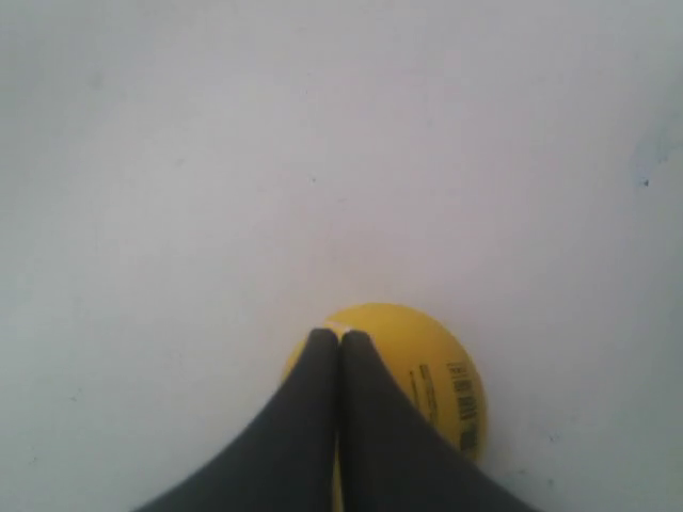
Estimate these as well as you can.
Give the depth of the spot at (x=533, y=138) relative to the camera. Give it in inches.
about 7.3in

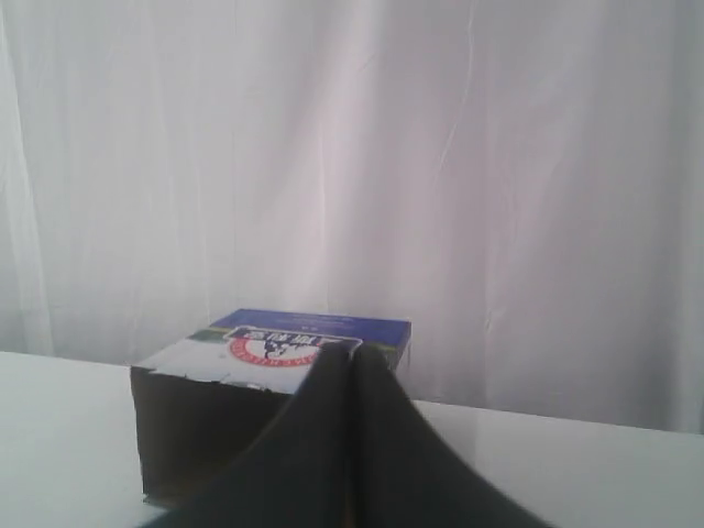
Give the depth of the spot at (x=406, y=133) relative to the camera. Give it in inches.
about 29.6in

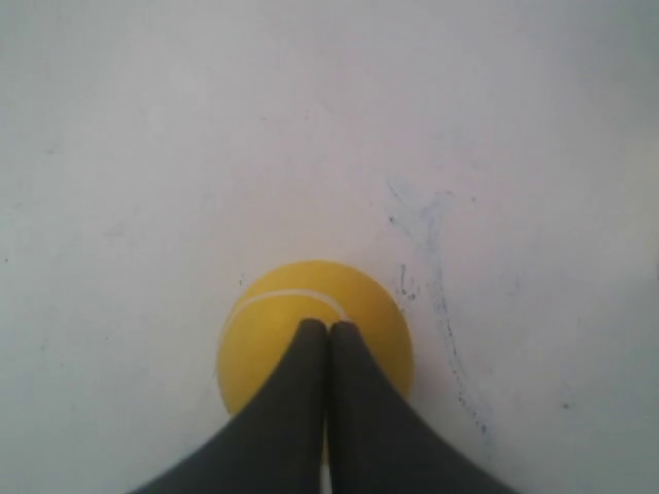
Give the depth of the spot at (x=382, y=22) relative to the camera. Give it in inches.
about 7.7in

